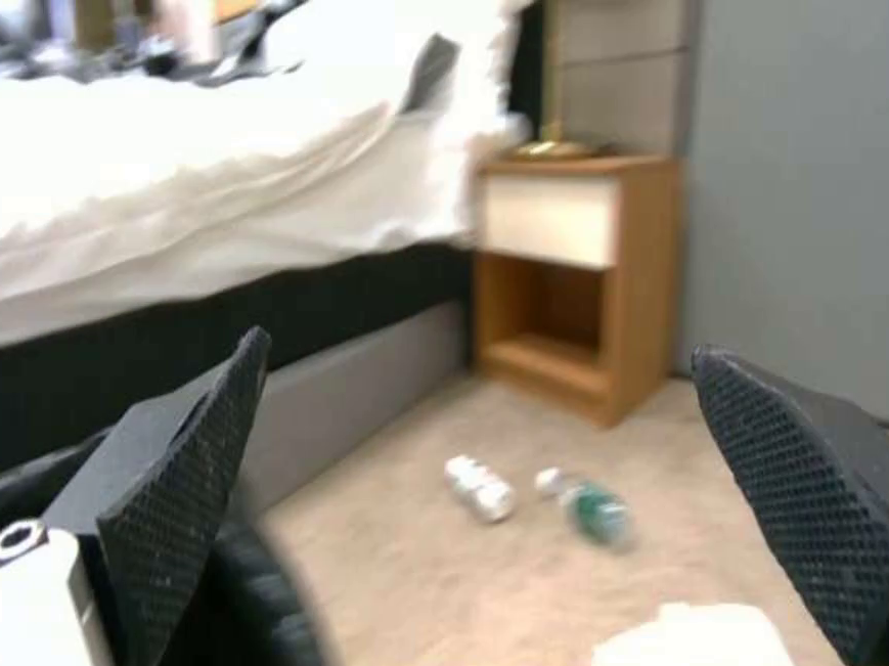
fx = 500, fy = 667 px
Q1. Tell me if the nightstand @ (575, 259) would slide into a 100 cm opening without touching the sides. Reply YES or NO.
A1. YES.

Q2. How much distance separates the camera from the nightstand @ (575, 259)? Use a full sentence.
A2. The range from the camera to the nightstand @ (575, 259) is 109.5 cm.

